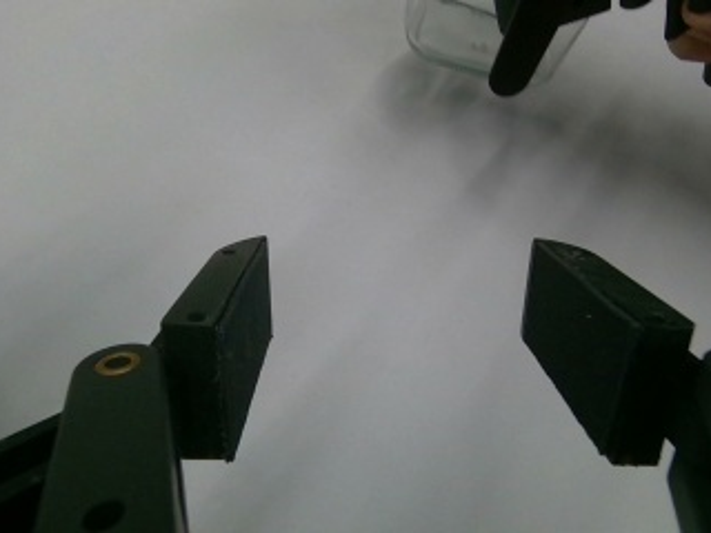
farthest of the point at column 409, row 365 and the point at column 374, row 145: The point at column 374, row 145.
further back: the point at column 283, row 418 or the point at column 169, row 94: The point at column 169, row 94.
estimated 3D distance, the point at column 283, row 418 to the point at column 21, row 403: 8 centimetres.
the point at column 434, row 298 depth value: 20 centimetres.
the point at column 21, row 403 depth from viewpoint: 15 centimetres.
